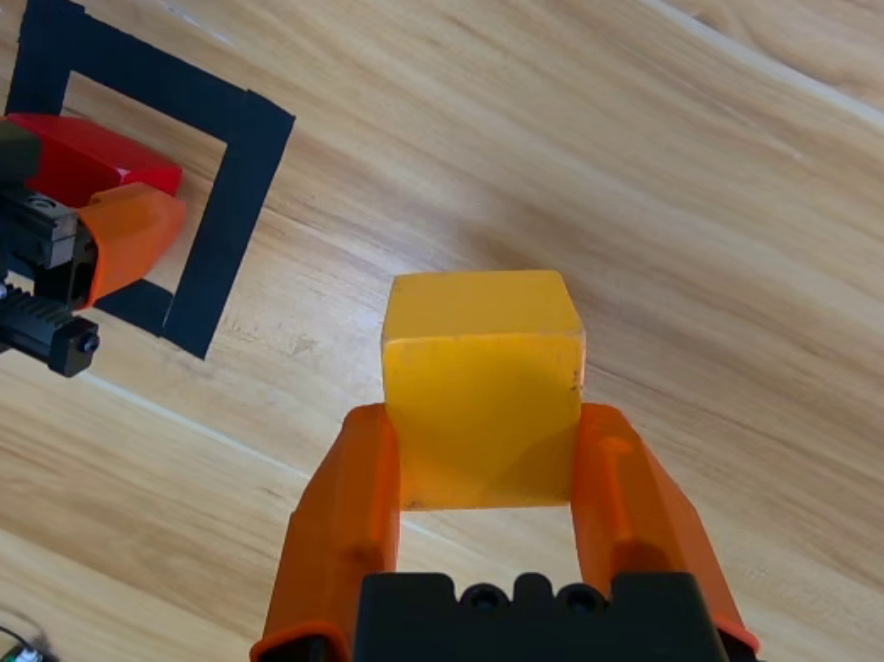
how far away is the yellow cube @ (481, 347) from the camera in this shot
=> I'd estimate 12.6 centimetres.
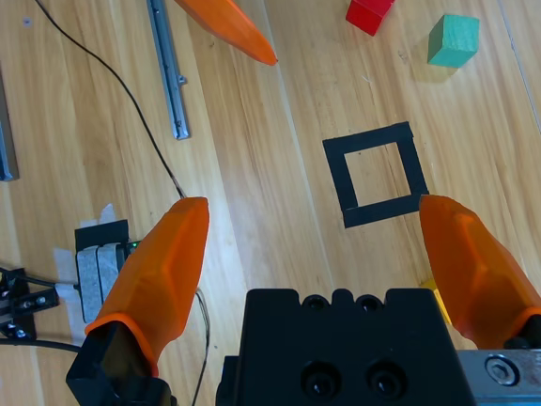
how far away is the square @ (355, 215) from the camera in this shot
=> I'd estimate 41.0 centimetres.
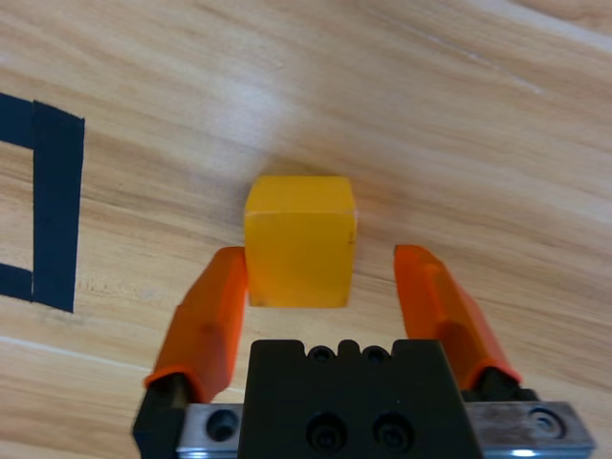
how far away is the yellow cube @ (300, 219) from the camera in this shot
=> I'd estimate 12.3 centimetres.
